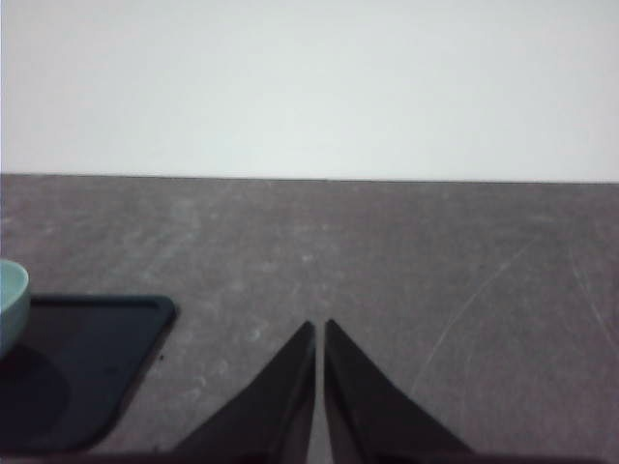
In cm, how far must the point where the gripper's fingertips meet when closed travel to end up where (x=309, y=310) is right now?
26.5

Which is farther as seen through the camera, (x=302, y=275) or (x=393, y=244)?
(x=393, y=244)

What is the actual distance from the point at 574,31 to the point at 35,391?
72.9 centimetres

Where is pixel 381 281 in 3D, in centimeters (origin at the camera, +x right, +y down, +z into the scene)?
(6.3, 5.0, 42.8)

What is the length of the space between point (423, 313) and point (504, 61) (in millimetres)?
426

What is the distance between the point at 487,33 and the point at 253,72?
1.089ft

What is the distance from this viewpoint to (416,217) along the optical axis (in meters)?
0.57

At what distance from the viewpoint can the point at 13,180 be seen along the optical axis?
27.18 inches

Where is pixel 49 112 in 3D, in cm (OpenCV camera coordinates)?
(-41.4, -18.3, 67.8)

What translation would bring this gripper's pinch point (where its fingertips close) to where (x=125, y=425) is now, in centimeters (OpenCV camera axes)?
(-12.3, 9.4, 15.5)

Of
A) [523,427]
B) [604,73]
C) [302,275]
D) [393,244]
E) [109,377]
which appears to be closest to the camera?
[523,427]

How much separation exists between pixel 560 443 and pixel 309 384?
24.1cm

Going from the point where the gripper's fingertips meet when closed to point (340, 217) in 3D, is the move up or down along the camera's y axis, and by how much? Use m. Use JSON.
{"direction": "up", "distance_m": 0.048}

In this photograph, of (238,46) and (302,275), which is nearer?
(302,275)

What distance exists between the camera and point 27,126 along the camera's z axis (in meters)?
0.69

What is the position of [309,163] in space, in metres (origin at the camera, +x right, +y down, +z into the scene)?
(-0.013, -0.106, 0.691)

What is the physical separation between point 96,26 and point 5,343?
1.641ft

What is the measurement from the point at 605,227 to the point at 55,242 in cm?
65.5

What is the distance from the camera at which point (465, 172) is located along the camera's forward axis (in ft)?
2.24

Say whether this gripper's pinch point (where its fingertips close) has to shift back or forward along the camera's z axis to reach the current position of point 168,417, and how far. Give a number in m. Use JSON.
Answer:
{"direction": "forward", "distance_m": 0.161}

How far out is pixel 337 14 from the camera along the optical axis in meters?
0.60

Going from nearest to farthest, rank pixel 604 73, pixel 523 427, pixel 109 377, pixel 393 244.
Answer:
pixel 523 427
pixel 109 377
pixel 393 244
pixel 604 73

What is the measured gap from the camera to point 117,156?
0.70m

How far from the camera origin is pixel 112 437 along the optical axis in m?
0.27

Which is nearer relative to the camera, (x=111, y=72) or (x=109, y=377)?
(x=109, y=377)

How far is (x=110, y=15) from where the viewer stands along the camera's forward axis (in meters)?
0.62

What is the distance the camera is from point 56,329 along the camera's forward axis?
0.36 m
